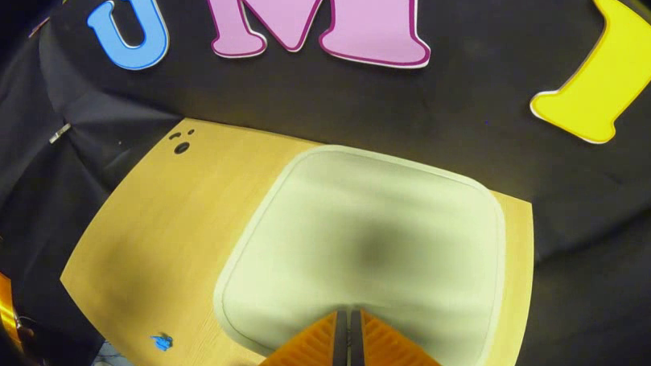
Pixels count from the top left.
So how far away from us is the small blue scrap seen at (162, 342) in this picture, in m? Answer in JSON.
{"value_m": 0.341}
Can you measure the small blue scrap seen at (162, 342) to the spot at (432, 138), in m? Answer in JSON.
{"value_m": 0.696}
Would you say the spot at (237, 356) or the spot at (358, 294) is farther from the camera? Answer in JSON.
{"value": "spot at (237, 356)"}
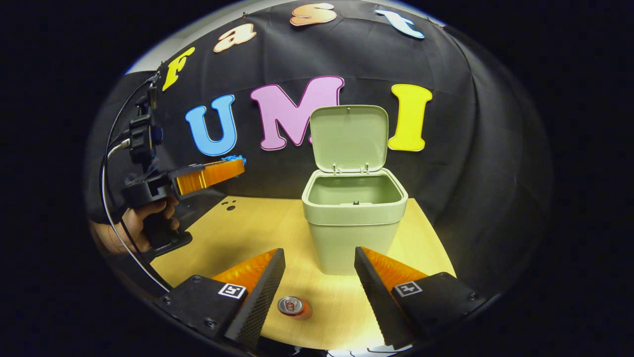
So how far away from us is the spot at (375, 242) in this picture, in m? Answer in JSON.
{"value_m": 0.295}
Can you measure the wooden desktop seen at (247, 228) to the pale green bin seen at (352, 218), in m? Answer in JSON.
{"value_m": 0.556}
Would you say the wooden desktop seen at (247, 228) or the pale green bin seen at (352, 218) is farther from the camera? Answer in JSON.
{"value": "wooden desktop"}
